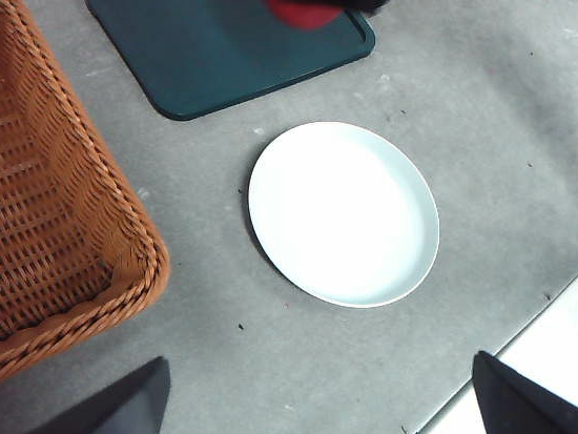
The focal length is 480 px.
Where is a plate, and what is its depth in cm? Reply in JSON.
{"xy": [344, 215], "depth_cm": 45.2}
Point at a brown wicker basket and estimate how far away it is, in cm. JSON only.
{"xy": [74, 256], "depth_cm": 35.3}
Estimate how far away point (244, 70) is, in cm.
47.5
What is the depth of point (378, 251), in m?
0.449
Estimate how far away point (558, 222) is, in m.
0.547
